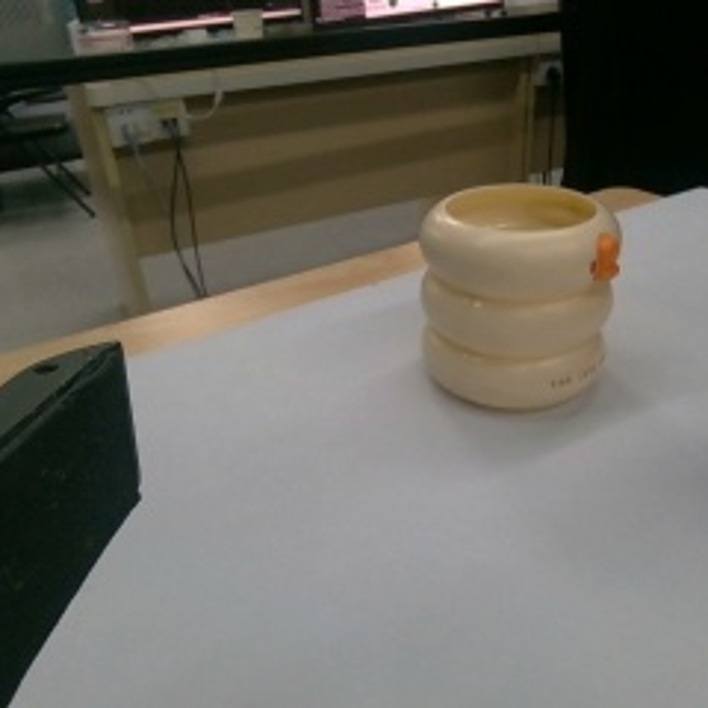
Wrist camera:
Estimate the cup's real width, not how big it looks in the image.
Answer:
0.097 m.
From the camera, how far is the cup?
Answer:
0.308 m.
